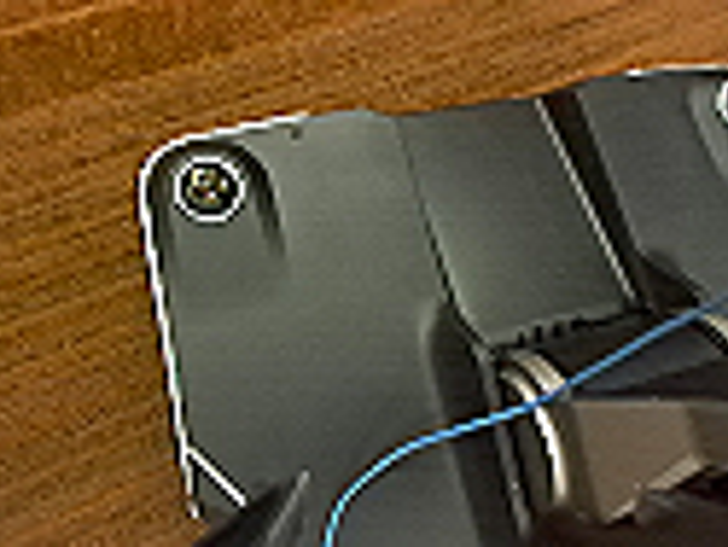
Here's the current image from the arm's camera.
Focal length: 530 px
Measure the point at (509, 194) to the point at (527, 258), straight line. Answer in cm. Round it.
I'd say 7 cm.

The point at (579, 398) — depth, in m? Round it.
That's 0.33 m.

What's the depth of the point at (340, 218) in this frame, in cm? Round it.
I'd say 45 cm.

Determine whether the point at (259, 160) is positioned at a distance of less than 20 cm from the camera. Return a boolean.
false

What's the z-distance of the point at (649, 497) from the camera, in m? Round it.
The point at (649, 497) sits about 0.14 m away.

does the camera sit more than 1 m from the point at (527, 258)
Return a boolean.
false

